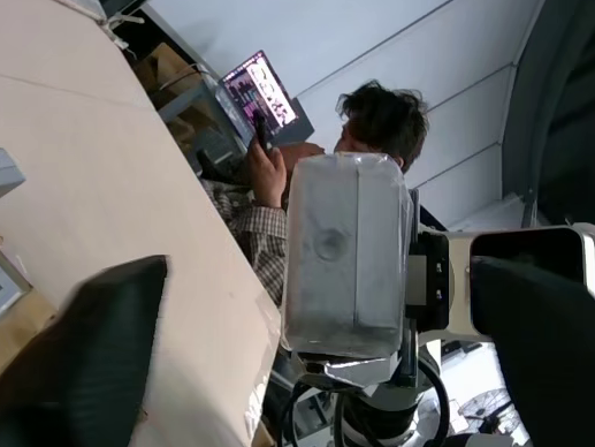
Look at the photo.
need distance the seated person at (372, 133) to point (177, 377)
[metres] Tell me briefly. The vector from the seated person at (372, 133) to point (177, 377) has a length of 0.692 metres.
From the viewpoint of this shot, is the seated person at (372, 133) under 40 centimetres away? No.
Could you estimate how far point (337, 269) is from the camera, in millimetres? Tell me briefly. Looking through the camera, point (337, 269) is about 101 millimetres away.
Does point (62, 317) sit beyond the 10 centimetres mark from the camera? No.
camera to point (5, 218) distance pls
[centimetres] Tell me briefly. The camera sees point (5, 218) at a depth of 27.2 centimetres.
